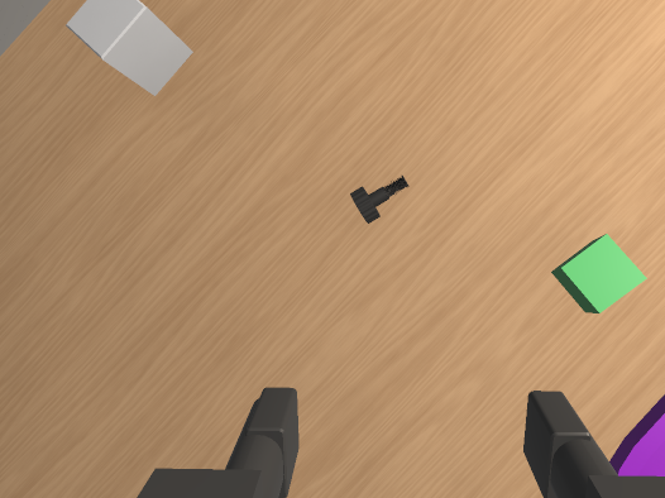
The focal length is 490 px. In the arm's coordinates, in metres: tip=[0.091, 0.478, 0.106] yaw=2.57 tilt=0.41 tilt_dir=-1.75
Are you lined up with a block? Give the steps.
Block: pixel (598, 274)
Going straight down, the gripper lands at: (433, 367)
Offset right in the image ≈ 0.077 m
Offset up in the image ≈ 0.047 m
Image right, in the arm's axes = (cos(yaw), sin(yaw)) = (cos(2.57), sin(2.57)) = (-0.841, 0.541)
Image up, in the arm's axes = (-sin(yaw), cos(yaw)) = (-0.541, -0.841)
Move = offset right × image right + offset up × image up = 0.077 × (-0.841, 0.541) + 0.047 × (-0.541, -0.841) = (-0.090, 0.002) m
New position = tip + move = (0.091, 0.478) + (-0.090, 0.002) = (0.001, 0.480) m
Distance to move = √((-0.090)² + 0.002²) = 0.090 m
Lined up (within 0.02 m)? 0.090 ≥ 0.02, so no
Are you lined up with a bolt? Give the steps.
Bolt: pixel (376, 199)
Going straight down, the gripper lands at: (433, 367)
Offset right in the image ≈ -0.029 m
Offset up in the image ≈ 0.088 m
Image right, in the arm's axes = (cos(yaw), sin(yaw)) = (cos(2.57), sin(2.57)) = (-0.841, 0.541)
Image up, in the arm's axes = (-sin(yaw), cos(yaw)) = (-0.541, -0.841)
Move = offset right × image right + offset up × image up = -0.029 × (-0.841, 0.541) + 0.088 × (-0.541, -0.841) = (-0.023, -0.090) m
New position = tip + move = (0.091, 0.478) + (-0.023, -0.090) = (0.068, 0.388) m
Distance to move = √((-0.023)² + (-0.090)²) = 0.093 m
Lined up (within 0.02 m)? 0.093 ≥ 0.02, so no
